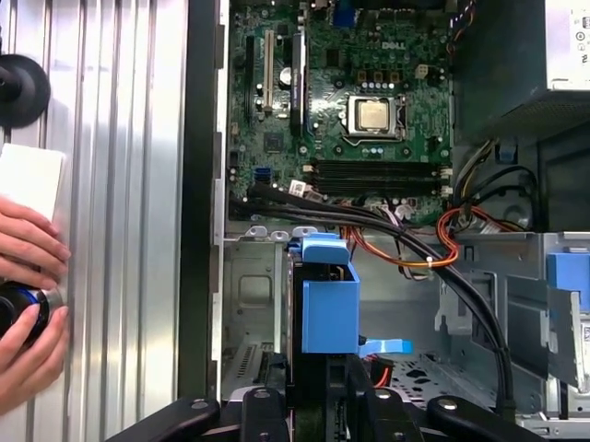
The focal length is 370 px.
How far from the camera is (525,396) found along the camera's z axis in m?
0.270

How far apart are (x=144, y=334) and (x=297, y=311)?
1.095 feet

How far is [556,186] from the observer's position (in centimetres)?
38.6

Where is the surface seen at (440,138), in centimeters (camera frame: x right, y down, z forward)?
(15.6, -9.4, 39.2)

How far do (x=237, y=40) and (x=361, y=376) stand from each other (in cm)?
38.7

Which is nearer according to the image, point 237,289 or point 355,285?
point 355,285

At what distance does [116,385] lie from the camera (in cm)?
40.1

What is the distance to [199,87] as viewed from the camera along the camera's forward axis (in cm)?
24.1

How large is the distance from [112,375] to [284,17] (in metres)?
0.442

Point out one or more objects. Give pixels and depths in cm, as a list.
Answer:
- disk (328, 299): 12.5 cm

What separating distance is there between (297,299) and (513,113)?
28.8cm

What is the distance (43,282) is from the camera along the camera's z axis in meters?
0.384

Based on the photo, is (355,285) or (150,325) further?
(150,325)

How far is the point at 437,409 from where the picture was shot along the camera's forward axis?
10.2 centimetres

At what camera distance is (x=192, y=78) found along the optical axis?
0.790 feet

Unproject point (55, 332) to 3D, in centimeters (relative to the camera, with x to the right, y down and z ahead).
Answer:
(-25.0, 11.2, 37.7)

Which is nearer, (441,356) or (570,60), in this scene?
(570,60)

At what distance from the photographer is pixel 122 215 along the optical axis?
408 mm
